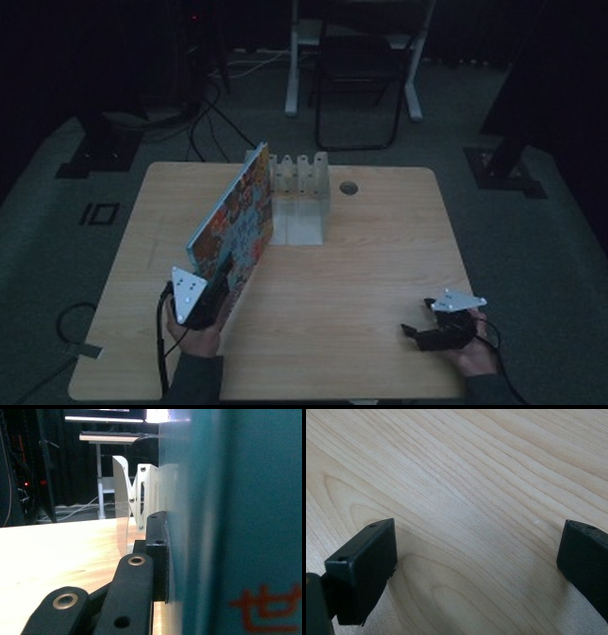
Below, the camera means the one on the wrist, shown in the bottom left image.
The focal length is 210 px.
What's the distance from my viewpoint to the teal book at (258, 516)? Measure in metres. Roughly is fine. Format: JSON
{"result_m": 0.04}
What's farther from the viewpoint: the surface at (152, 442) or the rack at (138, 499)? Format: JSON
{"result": "surface at (152, 442)"}
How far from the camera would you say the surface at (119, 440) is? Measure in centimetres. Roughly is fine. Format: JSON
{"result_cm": 142}
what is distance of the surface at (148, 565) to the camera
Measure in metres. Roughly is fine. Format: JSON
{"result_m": 0.08}
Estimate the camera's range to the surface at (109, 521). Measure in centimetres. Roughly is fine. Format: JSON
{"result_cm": 51}
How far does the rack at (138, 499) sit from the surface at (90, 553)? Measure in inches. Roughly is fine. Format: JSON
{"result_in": 5}
